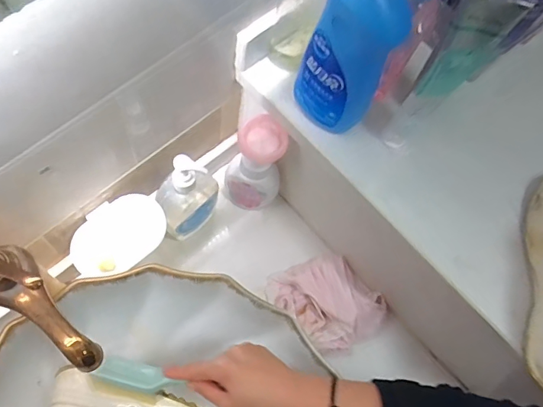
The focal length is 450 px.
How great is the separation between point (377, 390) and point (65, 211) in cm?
41.6

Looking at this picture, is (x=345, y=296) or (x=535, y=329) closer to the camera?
(x=535, y=329)

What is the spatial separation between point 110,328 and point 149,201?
177 millimetres

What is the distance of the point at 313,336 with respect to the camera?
66.4 centimetres

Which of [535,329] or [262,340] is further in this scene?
[262,340]

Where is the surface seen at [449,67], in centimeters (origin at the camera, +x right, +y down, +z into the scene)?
(15.5, -11.7, 44.7)

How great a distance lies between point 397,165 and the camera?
0.557 m

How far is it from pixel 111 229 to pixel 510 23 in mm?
480

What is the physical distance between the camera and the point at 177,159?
560 millimetres

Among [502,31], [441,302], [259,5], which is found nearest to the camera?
[502,31]

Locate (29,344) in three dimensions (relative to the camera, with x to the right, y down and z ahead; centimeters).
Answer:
(-28.8, 16.7, 48.8)

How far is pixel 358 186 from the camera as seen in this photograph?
21.57 inches

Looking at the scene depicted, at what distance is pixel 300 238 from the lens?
0.738 m

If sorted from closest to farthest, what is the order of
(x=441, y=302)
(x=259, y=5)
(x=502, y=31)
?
(x=502, y=31) < (x=259, y=5) < (x=441, y=302)

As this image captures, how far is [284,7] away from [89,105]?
23.7 centimetres

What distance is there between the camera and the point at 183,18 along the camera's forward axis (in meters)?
0.467

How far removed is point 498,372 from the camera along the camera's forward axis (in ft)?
2.119

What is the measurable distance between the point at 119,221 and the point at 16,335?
190mm

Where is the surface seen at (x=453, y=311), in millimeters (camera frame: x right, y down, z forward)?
(255, 157, 661)

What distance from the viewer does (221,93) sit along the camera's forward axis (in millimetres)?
628

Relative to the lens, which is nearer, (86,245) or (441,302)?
(86,245)

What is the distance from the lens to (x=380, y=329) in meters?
0.686

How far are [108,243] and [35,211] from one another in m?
0.098
